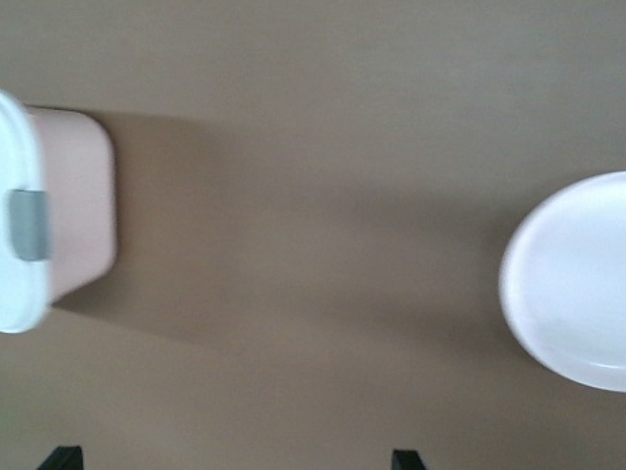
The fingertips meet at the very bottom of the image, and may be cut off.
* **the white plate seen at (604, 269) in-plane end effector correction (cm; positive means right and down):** [+29, -3]
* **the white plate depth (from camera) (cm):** 44
